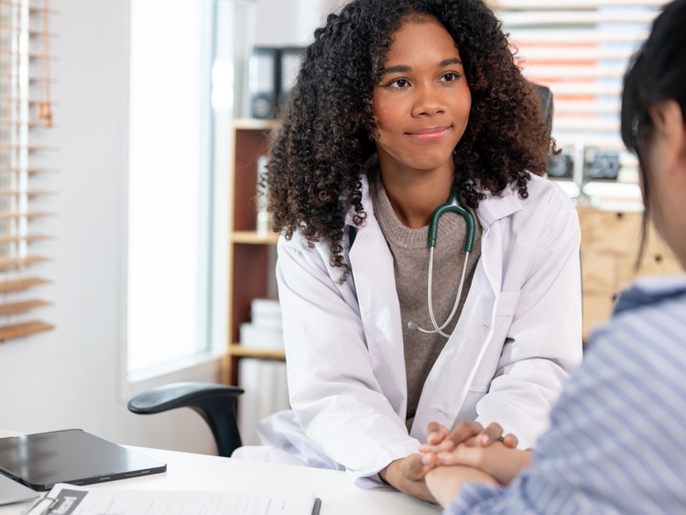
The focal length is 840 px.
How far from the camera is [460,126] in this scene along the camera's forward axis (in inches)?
65.1

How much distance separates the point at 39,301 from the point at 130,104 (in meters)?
0.76

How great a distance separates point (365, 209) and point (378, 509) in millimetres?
705

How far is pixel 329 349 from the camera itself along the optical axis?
1.57 metres

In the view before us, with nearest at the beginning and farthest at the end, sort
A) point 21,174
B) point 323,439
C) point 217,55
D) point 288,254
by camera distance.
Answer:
point 323,439, point 288,254, point 21,174, point 217,55

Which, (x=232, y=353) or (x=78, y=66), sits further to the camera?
(x=232, y=353)

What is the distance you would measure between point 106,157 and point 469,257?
1.33 m

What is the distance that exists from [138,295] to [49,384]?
1.87 ft

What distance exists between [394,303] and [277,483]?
0.50 m

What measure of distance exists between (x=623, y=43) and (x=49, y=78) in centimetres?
224

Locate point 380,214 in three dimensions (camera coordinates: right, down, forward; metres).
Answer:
(0.08, -0.09, 1.74)

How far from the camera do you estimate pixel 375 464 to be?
4.13ft

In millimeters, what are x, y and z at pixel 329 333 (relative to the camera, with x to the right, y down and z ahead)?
(-26, 143, 1593)

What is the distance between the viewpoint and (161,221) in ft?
9.79

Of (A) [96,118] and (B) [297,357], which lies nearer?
(B) [297,357]

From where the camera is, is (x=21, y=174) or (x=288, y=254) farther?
(x=21, y=174)

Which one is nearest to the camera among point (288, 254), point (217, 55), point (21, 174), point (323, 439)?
point (323, 439)

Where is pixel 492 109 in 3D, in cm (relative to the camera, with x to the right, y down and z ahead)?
(30, -30, 173)

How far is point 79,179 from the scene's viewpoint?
244 centimetres

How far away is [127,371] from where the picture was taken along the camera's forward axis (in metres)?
2.77

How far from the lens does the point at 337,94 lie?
65.9 inches

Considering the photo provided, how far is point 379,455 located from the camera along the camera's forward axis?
127cm

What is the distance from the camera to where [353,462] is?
1298 millimetres
